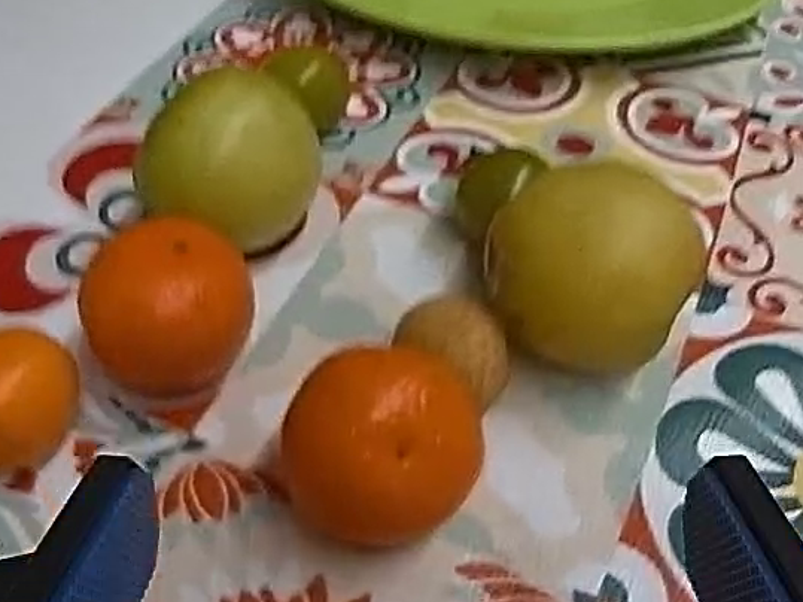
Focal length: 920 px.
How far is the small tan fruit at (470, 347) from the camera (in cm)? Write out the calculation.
Real size ~ 2.5 cm
Edges: (415, 306), (508, 375)
Apparent size = sqrt((508 - 415)**2 + (375 - 306)**2) = 116 px
Depth = focal length * real size / apparent size = 920 * 2.5 / 116 = 19.8 cm
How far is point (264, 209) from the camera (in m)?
0.222
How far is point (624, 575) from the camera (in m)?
0.179
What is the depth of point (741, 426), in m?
0.205
